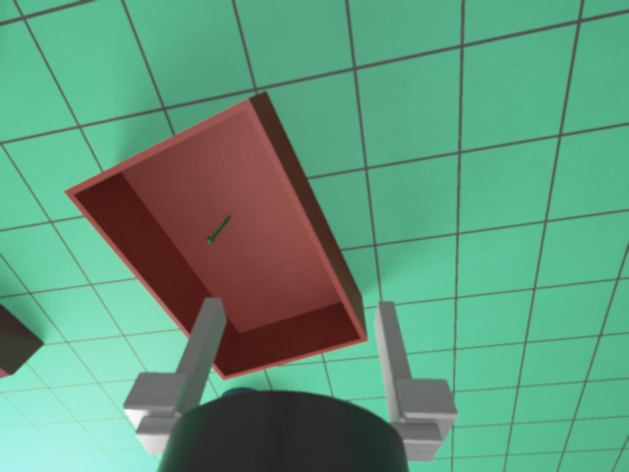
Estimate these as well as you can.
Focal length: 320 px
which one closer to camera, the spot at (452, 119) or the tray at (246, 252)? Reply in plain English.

The nearer one is the spot at (452, 119).

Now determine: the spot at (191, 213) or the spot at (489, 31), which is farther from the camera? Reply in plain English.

The spot at (191, 213) is the farther one.

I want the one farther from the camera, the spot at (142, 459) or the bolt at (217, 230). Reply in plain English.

The spot at (142, 459).

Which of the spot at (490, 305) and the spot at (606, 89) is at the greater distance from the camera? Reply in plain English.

Looks like the spot at (490, 305).

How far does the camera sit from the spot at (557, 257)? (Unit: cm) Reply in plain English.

Around 23.4 cm.

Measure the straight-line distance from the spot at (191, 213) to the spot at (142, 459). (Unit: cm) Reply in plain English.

My estimate is 36.2 cm.

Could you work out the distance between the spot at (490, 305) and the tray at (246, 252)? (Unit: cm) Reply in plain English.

Estimated: 20.0 cm.

